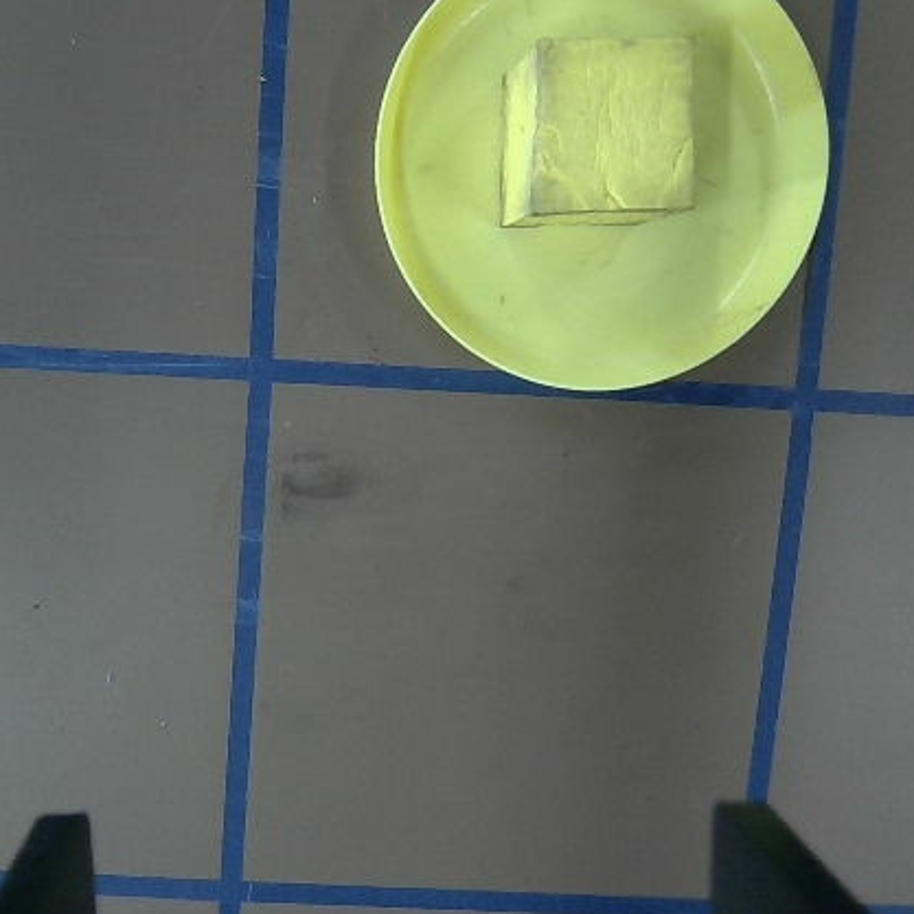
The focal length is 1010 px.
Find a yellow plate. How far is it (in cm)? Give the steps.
Pixel: (592, 310)
Endpoints: (375, 158), (827, 158)
Apparent size = 827 - 375 = 452 px
Physical size ≈ 18.3 cm
Depth = focal length · physical size / apparent size = 1010 · 18.3 / 452 = 40.9 cm
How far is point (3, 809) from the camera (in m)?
0.455
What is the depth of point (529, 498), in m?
0.442
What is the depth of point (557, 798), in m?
0.460
